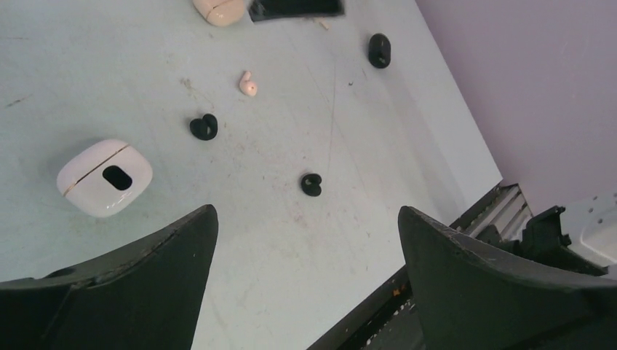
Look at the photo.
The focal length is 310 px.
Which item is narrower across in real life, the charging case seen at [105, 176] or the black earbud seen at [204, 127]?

The black earbud.

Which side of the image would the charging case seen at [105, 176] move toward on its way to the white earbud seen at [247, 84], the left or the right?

Right.

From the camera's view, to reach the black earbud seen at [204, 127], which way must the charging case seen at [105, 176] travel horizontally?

Right.

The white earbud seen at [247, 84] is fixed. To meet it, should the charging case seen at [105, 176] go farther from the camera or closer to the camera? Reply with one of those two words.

Farther.

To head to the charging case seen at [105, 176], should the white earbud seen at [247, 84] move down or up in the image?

Down.

